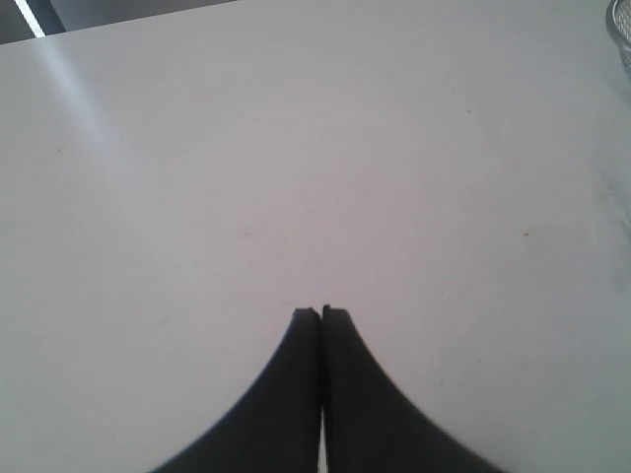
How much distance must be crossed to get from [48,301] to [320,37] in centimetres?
39.2

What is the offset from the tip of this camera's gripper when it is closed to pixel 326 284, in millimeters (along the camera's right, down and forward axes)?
(6, 10, 168)

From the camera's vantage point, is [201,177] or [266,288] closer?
[266,288]

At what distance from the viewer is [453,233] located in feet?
0.99

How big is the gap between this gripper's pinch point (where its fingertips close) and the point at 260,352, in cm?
15.1

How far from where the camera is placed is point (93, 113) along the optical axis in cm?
49.9

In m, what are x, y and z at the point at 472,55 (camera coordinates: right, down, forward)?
(0.149, -0.150, 0.460)

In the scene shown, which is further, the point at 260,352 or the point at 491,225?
the point at 491,225

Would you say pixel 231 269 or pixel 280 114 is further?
pixel 280 114

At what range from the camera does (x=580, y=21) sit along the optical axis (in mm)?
468

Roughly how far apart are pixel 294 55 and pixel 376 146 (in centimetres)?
20.2

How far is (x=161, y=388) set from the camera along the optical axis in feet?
0.83

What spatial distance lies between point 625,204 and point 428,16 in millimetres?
330

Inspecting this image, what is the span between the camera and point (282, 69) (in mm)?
509

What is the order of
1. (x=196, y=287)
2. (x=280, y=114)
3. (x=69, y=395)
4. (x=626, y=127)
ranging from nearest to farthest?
(x=69, y=395) → (x=196, y=287) → (x=626, y=127) → (x=280, y=114)

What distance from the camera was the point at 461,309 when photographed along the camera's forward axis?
0.859 feet

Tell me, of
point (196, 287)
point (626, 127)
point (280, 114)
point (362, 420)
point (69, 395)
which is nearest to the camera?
point (362, 420)

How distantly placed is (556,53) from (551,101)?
78mm

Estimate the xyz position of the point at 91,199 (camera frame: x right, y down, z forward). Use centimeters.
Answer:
(-17.7, -1.2, 38.8)

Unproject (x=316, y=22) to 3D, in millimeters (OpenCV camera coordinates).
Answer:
(4, -233, 589)

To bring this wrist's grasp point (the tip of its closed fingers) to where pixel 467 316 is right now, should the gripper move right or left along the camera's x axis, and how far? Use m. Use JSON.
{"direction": "right", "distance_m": 0.080}

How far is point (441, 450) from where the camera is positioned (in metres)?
0.06

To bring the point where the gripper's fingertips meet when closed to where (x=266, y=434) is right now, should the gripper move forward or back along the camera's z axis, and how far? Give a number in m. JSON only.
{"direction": "back", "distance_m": 0.052}

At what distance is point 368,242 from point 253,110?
0.679 feet

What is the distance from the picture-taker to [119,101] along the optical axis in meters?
0.51

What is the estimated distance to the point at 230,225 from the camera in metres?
0.34

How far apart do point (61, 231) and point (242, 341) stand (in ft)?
0.61
